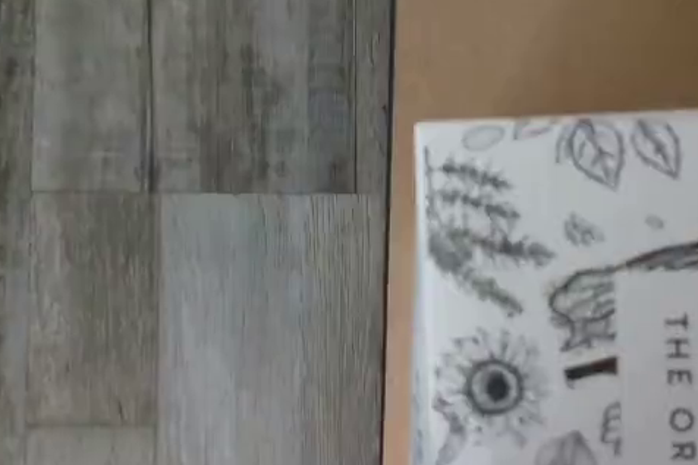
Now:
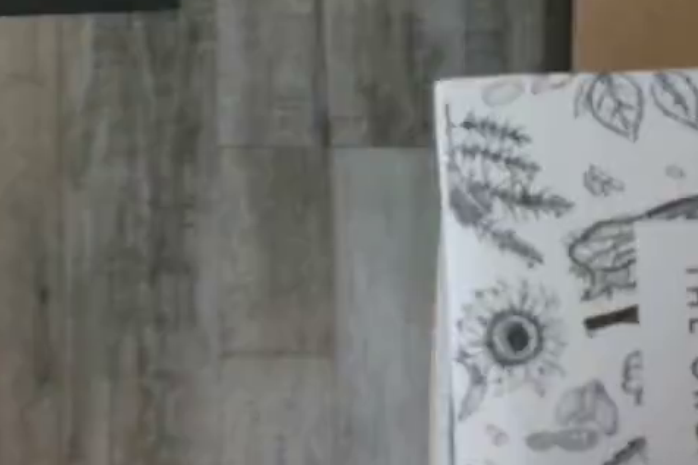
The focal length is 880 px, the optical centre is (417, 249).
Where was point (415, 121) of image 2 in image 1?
[253, 163]
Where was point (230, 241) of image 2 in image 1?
[42, 295]
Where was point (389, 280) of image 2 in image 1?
[220, 341]
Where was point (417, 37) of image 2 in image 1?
[255, 73]
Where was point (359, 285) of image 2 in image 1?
[187, 345]
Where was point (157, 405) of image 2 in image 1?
out of view
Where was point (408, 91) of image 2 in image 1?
[245, 131]
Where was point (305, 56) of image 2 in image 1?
[132, 93]
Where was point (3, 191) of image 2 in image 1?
out of view
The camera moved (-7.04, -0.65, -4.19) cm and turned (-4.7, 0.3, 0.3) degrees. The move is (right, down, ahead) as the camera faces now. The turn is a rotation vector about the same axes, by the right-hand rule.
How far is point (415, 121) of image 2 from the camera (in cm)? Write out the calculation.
In image 1: (253, 163)
Lens distortion: small
Without the rotation = (253, 163) rotated by (4.7, -0.3, -0.3) degrees = (246, 90)
Disparity in x = 246 - 415 = -169 px
Pixels from centre = 246 - 417 = -171 px
Depth = (focal length * move right - pixels from centre * move ahead) / disparity = (880 * (-7.04) - (-171) * (-4.19)) / (-169) = (-6195.2 - 716.49) / (-169) = -6911.69 / (-169) = 40.9 cm
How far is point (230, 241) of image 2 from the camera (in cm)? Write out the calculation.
In image 1: (42, 295)
Lens distortion: small
Without the rotation = (42, 295) rotated by (4.7, -0.3, -0.3) degrees = (37, 225)
Disparity in x = 37 - 230 = -193 px
Pixels from centre = 37 - 417 = -380 px
Depth = (focal length * move right - pixels from centre * move ahead) / disparity = (880 * (-7.04) - (-380) * (-4.19)) / (-193) = (-6195.2 - 1592.2) / (-193) = -7787.4 / (-193) = 40.3 cm
